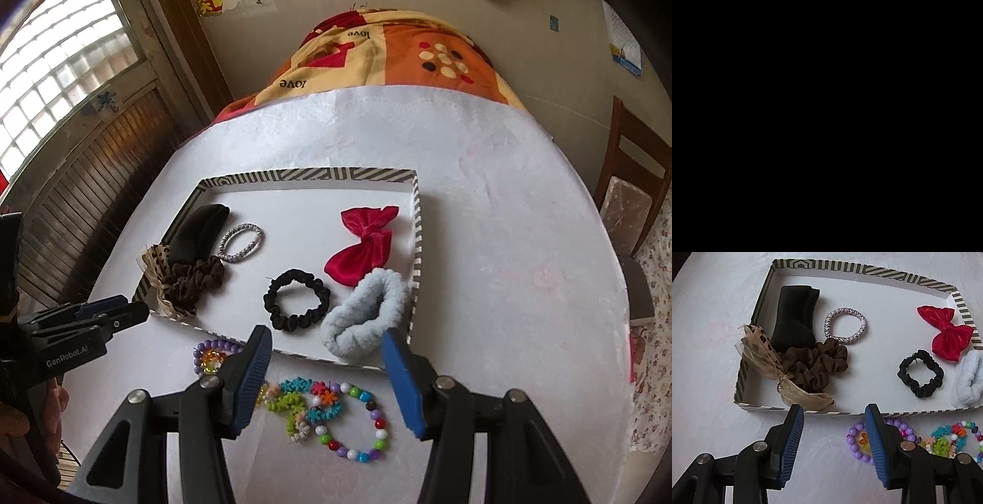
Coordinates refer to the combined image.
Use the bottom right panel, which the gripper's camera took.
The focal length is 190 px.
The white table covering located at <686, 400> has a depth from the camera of 7.9 inches.
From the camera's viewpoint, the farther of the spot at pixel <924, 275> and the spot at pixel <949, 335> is the spot at pixel <924, 275>.
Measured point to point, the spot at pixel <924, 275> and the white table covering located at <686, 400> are 18.0 inches apart.
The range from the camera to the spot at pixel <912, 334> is 10.3 inches.
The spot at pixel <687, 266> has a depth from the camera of 10.9 inches.
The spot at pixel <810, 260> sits 10.1 inches from the camera.
